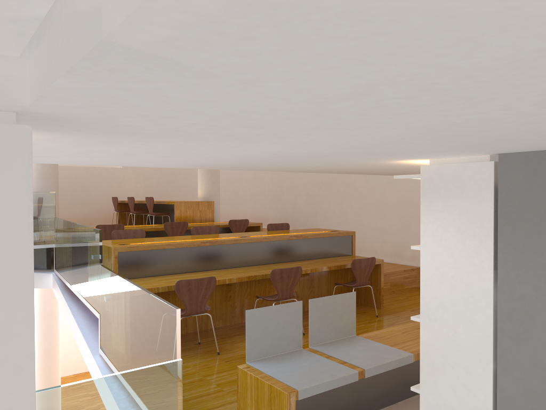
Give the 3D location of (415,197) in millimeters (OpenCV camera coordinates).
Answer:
(2161, -117, 7164)

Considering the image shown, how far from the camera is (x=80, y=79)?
66cm

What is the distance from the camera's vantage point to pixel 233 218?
1145 centimetres

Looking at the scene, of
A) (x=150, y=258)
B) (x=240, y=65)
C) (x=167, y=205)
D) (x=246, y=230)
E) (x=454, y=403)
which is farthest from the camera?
(x=167, y=205)

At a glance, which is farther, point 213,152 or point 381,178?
point 381,178

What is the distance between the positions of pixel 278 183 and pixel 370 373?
23.8 feet

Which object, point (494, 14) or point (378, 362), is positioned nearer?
point (494, 14)

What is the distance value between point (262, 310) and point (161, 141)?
187 cm

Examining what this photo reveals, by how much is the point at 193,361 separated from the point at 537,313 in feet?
9.55

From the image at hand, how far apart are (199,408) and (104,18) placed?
9.96 ft

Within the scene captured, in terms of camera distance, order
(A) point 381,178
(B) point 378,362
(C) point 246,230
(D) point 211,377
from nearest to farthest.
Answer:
(B) point 378,362
(D) point 211,377
(A) point 381,178
(C) point 246,230

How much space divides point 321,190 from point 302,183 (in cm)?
56

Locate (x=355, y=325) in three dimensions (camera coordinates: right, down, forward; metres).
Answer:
(0.62, 0.90, 3.54)

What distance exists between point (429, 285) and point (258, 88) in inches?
65.3

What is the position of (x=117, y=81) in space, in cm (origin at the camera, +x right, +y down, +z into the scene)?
(-22, -17, 67)

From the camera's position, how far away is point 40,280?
6.86 metres

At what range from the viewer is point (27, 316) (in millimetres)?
894

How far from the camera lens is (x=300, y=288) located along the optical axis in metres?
5.66

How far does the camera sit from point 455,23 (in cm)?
45

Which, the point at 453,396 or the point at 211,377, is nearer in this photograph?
the point at 453,396

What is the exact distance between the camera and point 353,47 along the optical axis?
0.52m

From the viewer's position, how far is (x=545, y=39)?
0.50 meters

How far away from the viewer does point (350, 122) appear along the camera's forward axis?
1.05 metres
